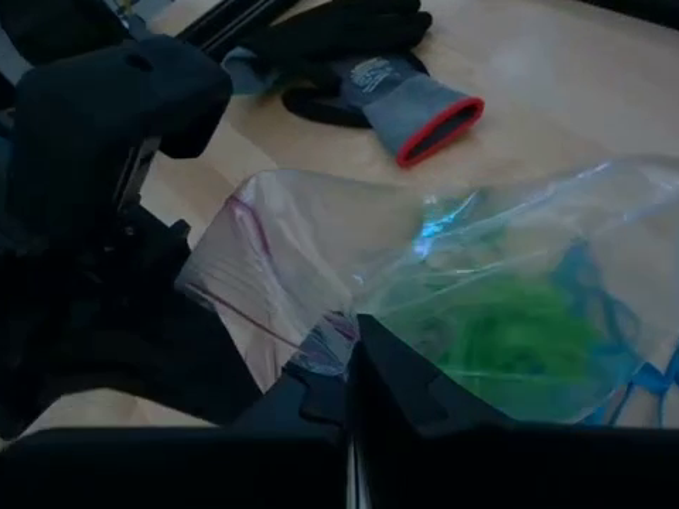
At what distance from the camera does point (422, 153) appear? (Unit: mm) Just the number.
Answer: 382
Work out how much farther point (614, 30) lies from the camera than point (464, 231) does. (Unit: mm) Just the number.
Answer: 70
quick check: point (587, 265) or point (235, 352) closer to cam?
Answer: point (235, 352)
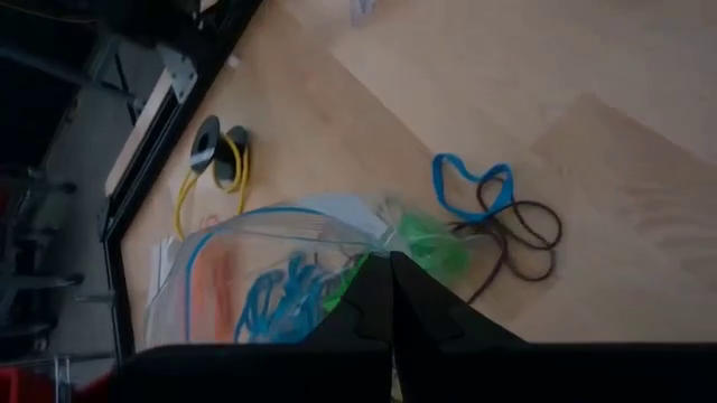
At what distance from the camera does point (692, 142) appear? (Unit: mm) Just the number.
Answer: 173
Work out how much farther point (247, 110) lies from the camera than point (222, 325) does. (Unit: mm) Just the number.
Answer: 73
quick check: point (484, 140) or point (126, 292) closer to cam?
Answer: point (484, 140)
